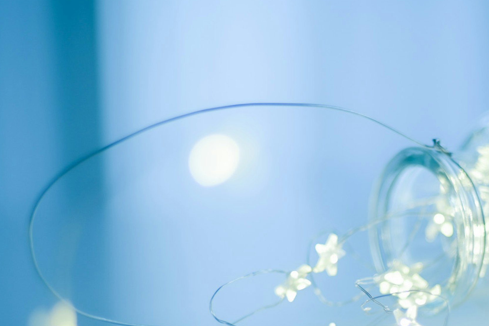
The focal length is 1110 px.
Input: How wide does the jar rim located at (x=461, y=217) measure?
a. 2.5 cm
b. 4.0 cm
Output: b.
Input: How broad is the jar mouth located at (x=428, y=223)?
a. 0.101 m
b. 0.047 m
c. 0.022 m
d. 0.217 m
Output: b.
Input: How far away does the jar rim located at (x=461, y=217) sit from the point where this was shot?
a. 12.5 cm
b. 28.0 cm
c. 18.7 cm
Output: b.
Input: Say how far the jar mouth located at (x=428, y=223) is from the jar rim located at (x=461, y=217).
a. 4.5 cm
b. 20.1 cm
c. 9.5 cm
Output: a.
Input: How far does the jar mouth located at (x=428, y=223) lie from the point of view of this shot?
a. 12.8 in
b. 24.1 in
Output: a.
